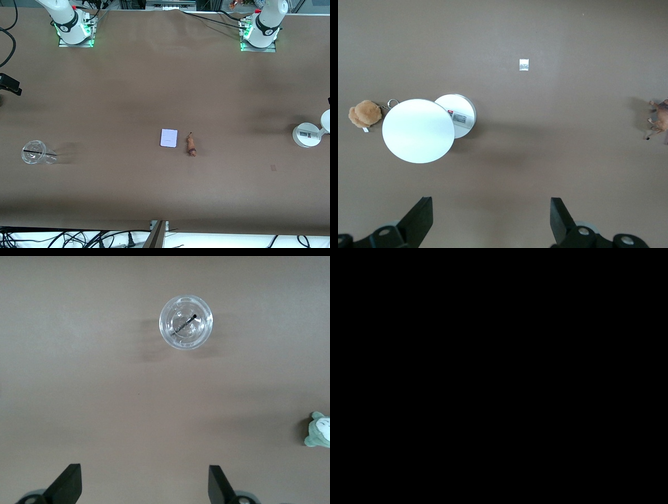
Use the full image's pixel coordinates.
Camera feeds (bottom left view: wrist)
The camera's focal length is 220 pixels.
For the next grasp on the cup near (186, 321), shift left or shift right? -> Right, no doubt.
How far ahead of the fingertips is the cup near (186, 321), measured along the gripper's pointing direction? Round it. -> 26 centimetres more.
